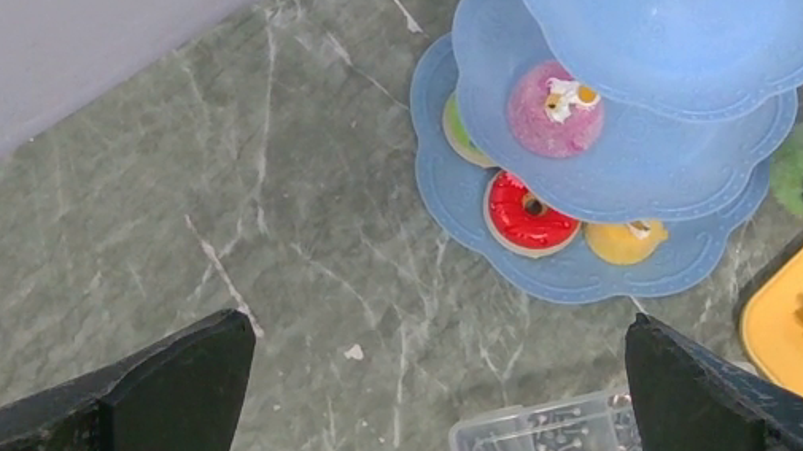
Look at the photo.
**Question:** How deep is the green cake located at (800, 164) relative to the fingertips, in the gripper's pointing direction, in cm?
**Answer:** about 20.7cm

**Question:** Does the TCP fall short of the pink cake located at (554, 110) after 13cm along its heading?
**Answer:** yes

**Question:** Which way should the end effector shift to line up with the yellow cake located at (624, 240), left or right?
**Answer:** right

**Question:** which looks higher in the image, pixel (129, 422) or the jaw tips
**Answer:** the jaw tips

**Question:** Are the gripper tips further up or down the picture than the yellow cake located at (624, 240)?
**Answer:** down

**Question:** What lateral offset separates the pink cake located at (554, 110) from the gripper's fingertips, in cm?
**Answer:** right 5.4cm

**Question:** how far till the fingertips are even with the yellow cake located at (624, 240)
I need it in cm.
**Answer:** about 21.8cm

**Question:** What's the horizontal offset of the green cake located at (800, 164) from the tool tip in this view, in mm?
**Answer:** right 199mm

